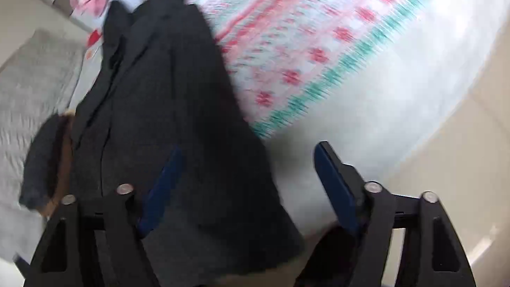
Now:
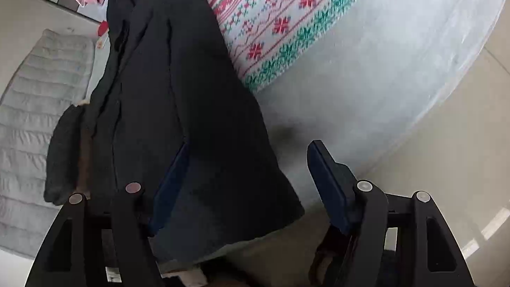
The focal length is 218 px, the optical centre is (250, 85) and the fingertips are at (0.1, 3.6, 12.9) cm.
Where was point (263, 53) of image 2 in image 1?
[271, 101]
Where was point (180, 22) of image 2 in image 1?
[185, 54]
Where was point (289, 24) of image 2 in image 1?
[298, 76]
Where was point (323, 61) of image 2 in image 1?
[329, 114]
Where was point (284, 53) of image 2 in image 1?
[293, 104]
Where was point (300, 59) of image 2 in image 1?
[308, 112]
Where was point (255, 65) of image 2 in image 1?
[262, 111]
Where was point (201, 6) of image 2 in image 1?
[205, 40]
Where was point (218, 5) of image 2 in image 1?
[223, 43]
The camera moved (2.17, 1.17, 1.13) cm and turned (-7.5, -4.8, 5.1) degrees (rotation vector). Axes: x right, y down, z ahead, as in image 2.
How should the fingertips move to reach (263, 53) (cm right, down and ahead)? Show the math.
In image 1: (271, 101)
Lens distortion: small
Without the rotation = (271, 101) rotated by (7.5, 4.8, -5.1) degrees = (290, 70)
Shift in x = 290 - 263 = 27 px
Pixels from centre = 290 - 250 = 40 px
Depth = (focal length × move right - pixels from centre × move ahead) / shift = (218 × 2.17 - 40 × 1.13) / 27 = (473.06 - 45.2) / 27 = 427.86 / 27 = 15.8 cm
Right of the camera = (x - centre x) × depth / focal length = (263 - 250) × 15.8 / 218 = 0.9 cm
Down from the camera = (y - centre y) × depth / focal length = (53 - 85) × 15.8 / 218 = -2.3 cm
From the fingertips = (right, down, depth) - fingertips = (0.9, -2.3, 15.8) - (0.1, 3.6, 12.9) = (0.8, -5.9, 2.9) cm
Between the fingers? no
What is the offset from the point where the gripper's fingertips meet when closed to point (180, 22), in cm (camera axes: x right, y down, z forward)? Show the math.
In image 1: (185, 54)
Lens distortion: too large to triangulate
Estimated depth ≈ 26.0 cm
Right of the camera ≈ -8.9 cm
Down from the camera ≈ -8.0 cm
From the fingertips = (right, down, depth) - fingertips = (-8.9, -8.0, 26.0) - (0.1, 3.6, 12.9) = (-9.0, -11.6, 13.1) cm
Between the fingers? no
